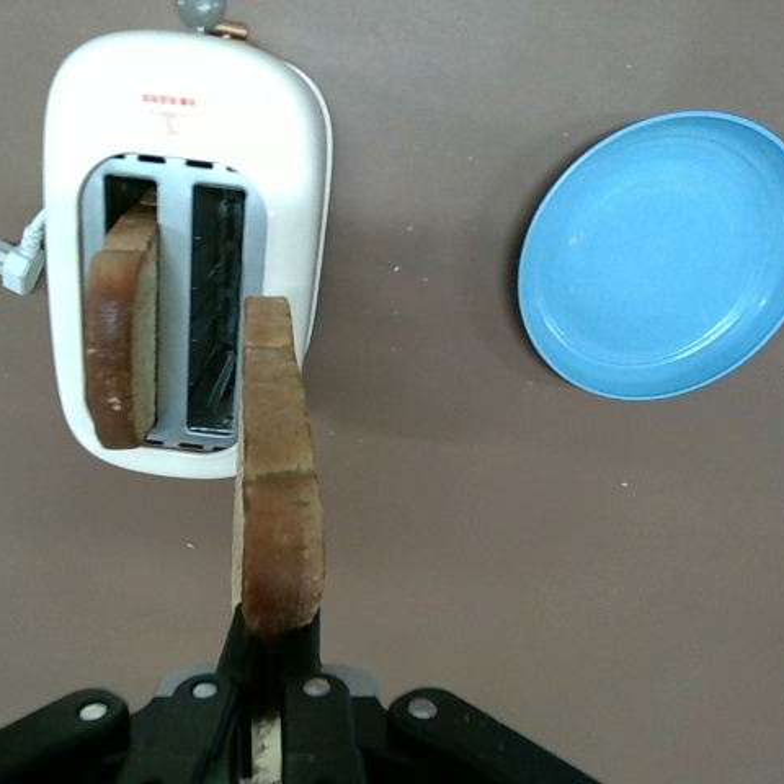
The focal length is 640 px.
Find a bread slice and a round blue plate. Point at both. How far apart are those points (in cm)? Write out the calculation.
Bread slice: at (280, 543), depth ≈ 13.5 cm
Round blue plate: at (667, 253), depth ≈ 44.4 cm
Difference in the image plane ≈ 28.8 cm
Depth difference = 44.4 - 13.5 = 30.9 cm
Straight-line distance = √(difference in the image plane² + depth difference²) = √(28.8² + 30.9²) = 42.2 cm
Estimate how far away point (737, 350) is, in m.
0.459
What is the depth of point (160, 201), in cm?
29.5
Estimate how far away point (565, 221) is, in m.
0.434
